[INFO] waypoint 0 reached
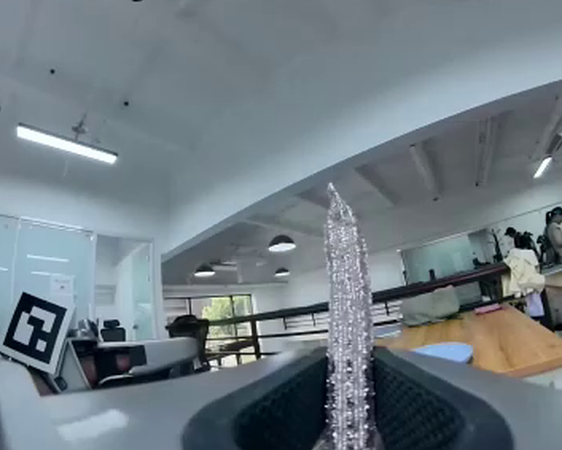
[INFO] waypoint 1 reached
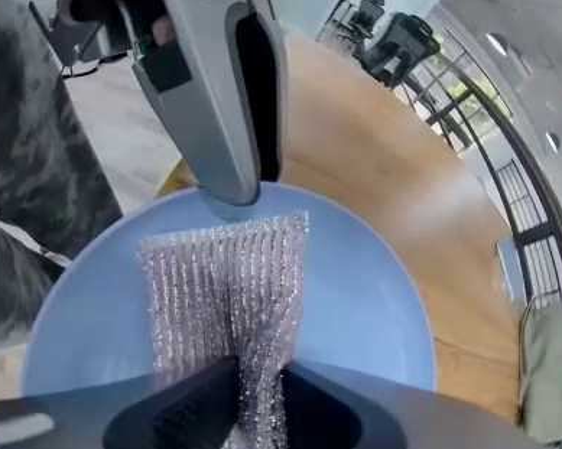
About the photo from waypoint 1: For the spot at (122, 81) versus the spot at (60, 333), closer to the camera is the spot at (60, 333).
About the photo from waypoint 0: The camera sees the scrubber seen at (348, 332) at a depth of 9 cm.
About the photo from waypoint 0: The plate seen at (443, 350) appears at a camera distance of 60 cm.
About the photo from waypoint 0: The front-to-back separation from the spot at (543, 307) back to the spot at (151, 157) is 312 cm.
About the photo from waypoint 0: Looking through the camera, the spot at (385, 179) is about 493 cm away.
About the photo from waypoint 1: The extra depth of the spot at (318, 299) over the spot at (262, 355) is 5 cm.
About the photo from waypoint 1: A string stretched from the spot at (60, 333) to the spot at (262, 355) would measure 10 cm.
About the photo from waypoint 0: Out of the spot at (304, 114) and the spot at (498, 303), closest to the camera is the spot at (498, 303).
